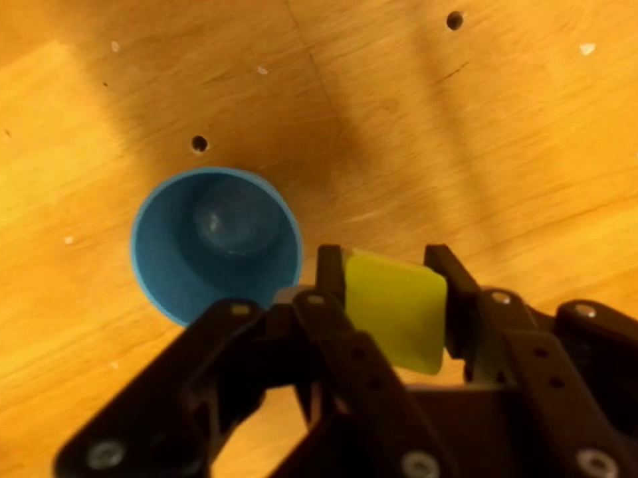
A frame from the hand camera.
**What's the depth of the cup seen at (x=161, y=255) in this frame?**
10.8 inches

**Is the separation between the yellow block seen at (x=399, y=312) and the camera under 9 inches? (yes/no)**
yes

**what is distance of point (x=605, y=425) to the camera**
3.1 inches

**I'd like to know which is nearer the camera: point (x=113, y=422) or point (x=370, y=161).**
point (x=113, y=422)

